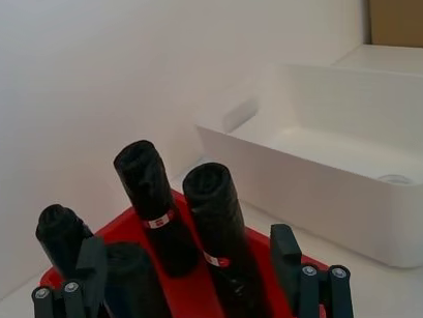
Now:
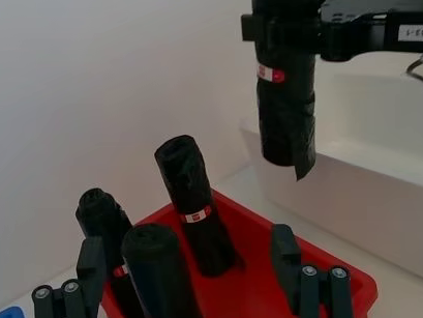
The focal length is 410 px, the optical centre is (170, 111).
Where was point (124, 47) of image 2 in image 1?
[72, 49]
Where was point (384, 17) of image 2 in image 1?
moved
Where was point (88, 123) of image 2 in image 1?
[38, 131]
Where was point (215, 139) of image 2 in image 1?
[169, 136]
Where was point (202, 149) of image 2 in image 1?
[156, 147]
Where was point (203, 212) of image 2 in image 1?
[166, 217]
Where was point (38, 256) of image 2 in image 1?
out of view
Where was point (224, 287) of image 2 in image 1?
[191, 287]
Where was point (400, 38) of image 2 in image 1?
moved
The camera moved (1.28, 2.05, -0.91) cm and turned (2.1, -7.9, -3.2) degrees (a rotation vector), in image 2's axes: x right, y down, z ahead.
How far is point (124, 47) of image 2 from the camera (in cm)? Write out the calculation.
Same point in image 1: (72, 49)
Lens distortion: small
With the camera's turn undone = (72, 49) rotated by (-2.1, 7.9, 3.2) degrees = (134, 62)
Shift in y = 62 - 47 = 15 px
Pixels from centre = 62 - 111 = -49 px
Depth = (focal length × move down - pixels from centre × move ahead) / shift = (410 × 2.05 - (-49) × (-0.91)) / 15 = (840.5 - 44.59) / 15 = 795.91 / 15 = 53.1 cm
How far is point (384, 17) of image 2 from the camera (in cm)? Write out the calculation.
Same point in image 1: it moved, so can't triangulate
Depth ≈ 24.3 cm
